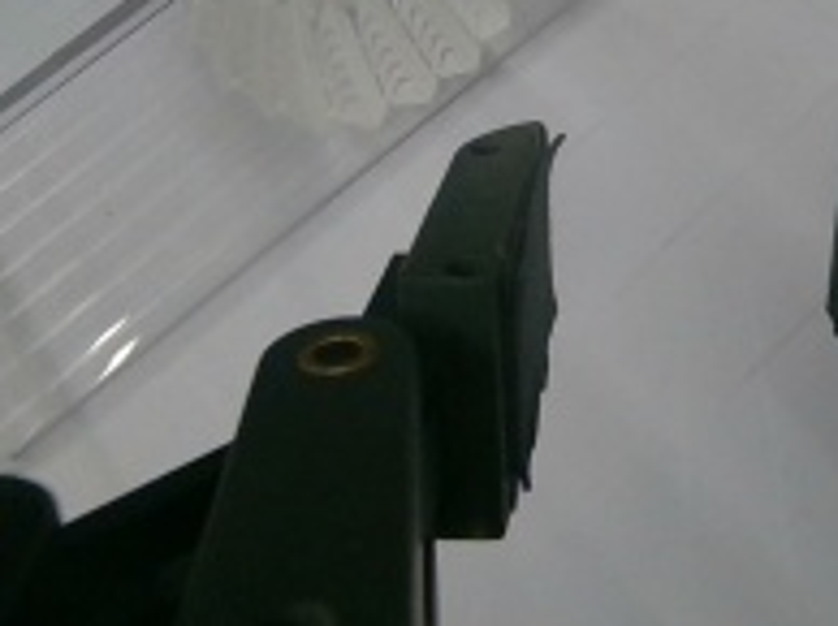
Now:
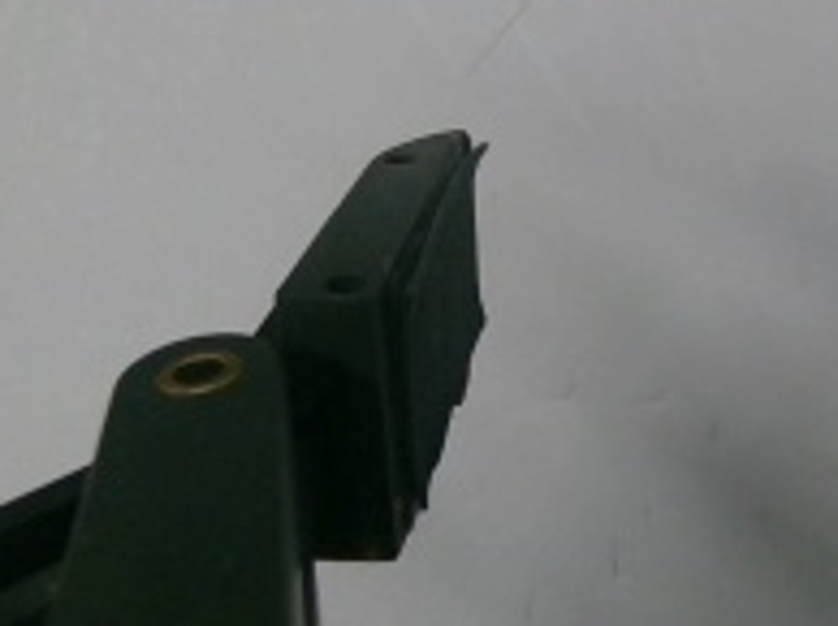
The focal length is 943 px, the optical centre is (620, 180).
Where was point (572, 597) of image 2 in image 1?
out of view
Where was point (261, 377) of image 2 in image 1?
on the gripper
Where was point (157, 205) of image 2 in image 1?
out of view
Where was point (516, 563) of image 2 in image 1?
out of view
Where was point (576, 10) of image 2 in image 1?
out of view
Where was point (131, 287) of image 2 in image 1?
out of view
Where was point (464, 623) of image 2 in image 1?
out of view
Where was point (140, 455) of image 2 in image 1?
on the gripper
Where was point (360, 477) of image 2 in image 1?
on the gripper
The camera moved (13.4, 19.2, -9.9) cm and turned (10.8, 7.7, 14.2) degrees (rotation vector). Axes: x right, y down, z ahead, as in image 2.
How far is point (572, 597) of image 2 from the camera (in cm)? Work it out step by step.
Same point in image 1: out of view, so can't triangulate
Estimated depth ≈ 12.7 cm
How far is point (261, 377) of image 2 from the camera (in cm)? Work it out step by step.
Same point in image 1: it moves with the camera, so can't triangulate
Estimated depth ≈ 6.7 cm
